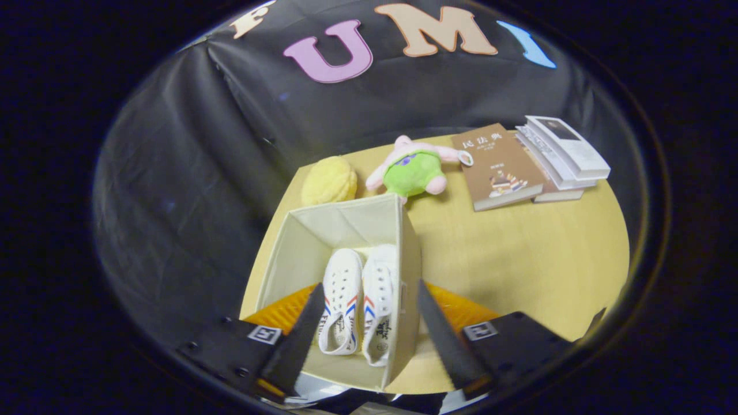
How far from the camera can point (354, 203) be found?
0.843ft

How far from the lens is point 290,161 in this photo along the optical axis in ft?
2.948

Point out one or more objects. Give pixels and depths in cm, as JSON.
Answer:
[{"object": "storage box", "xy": [346, 231], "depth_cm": 33.2}, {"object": "table", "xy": [519, 259], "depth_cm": 26.7}, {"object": "brown book", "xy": [500, 167], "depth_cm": 33.3}, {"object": "yellow plush", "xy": [329, 181], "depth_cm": 45.1}]

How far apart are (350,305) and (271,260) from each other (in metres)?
0.147

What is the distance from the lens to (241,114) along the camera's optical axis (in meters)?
0.607

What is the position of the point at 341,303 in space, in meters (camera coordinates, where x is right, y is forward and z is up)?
(-0.053, 0.277, -0.167)

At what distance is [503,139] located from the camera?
364mm

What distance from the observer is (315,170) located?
49.2 cm

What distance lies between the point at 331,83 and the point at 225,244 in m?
0.862

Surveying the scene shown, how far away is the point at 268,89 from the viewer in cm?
53.5

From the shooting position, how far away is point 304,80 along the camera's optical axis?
52.1 cm

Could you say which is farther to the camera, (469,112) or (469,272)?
(469,112)

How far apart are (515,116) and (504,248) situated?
0.633 m

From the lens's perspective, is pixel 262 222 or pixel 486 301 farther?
pixel 262 222

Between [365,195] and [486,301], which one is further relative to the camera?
[365,195]

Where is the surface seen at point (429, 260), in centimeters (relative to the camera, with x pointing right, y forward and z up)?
(10.5, 34.0, -9.9)

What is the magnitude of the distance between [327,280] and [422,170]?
0.981 feet

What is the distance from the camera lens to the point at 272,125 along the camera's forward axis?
2.319ft
